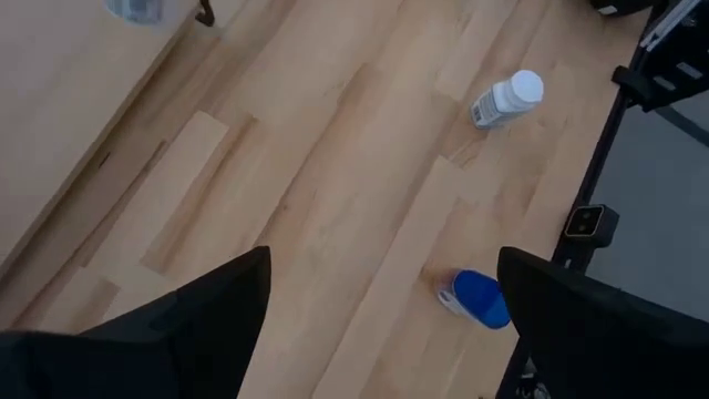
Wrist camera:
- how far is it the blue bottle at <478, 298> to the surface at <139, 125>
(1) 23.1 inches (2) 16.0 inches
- (2) 16.0 inches
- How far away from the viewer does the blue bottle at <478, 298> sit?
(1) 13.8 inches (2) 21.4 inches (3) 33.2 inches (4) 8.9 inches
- (1) 13.8 inches
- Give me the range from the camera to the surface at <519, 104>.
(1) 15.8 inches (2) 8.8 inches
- (1) 15.8 inches
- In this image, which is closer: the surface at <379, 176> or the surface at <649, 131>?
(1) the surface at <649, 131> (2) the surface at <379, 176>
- (2) the surface at <379, 176>
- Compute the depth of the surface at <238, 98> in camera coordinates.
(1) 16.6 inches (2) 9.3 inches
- (1) 16.6 inches
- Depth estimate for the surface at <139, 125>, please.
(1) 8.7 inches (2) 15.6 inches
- (2) 15.6 inches
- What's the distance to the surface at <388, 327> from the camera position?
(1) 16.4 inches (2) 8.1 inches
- (1) 16.4 inches
